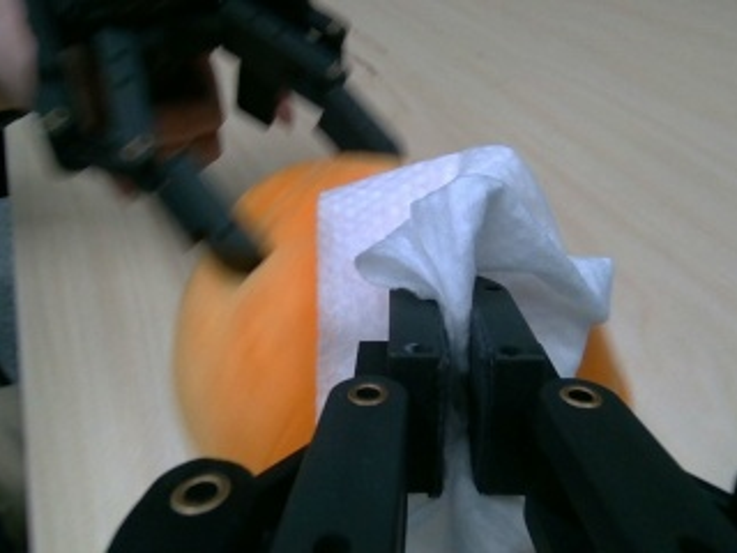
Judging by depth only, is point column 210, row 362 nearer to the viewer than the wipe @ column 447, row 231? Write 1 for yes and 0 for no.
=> 0
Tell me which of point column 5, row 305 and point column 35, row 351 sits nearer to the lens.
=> Point column 35, row 351.
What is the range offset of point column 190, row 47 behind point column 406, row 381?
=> 4.4 inches.
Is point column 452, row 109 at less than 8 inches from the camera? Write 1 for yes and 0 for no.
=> 0
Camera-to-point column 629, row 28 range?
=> 15.5 inches.
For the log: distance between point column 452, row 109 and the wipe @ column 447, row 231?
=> 10.9 inches.
